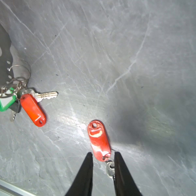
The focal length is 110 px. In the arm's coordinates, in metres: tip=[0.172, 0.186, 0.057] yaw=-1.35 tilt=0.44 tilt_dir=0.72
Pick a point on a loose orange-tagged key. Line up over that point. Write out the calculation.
Loose orange-tagged key: at (98, 139)
Spot straight below the gripper: (110, 134)
Offset right in the image: about -0.013 m
Offset up in the image: about -0.005 m
Image right, in the arm's axes = (cos(yaw), sin(yaw)) = (cos(-1.35), sin(-1.35)) = (0.219, -0.976)
Image up, in the arm's axes = (-sin(yaw), cos(yaw)) = (0.976, 0.219)
Move = offset right * image right + offset up * image up = -0.013 * (0.219, -0.976) + (-0.005) * (0.976, 0.219) = (-0.008, 0.012) m
New position = tip + move = (0.172, 0.186) + (-0.008, 0.012) = (0.164, 0.198) m
Length of the move = sqrt((-0.008)^2 + 0.012^2) = 0.014 m
Already lined up (within 0.02 m)? 0.014 < 0.02, so yes
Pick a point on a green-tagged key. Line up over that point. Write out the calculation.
Green-tagged key: at (5, 101)
Spot straight below the gripper: (110, 134)
Offset right in the image: about -0.150 m
Offset up in the image: about 0.036 m
Image right, in the arm's axes = (cos(yaw), sin(yaw)) = (cos(-1.35), sin(-1.35)) = (0.219, -0.976)
Image up, in the arm's axes = (-sin(yaw), cos(yaw)) = (0.976, 0.219)
Move = offset right * image right + offset up * image up = -0.150 * (0.219, -0.976) + 0.036 * (0.976, 0.219) = (0.002, 0.154) m
New position = tip + move = (0.172, 0.186) + (0.002, 0.154) = (0.174, 0.340) m
Length of the move = sqrt(0.002^2 + 0.154^2) = 0.154 m
Already lined up (within 0.02 m)? 0.154 >= 0.02, so no
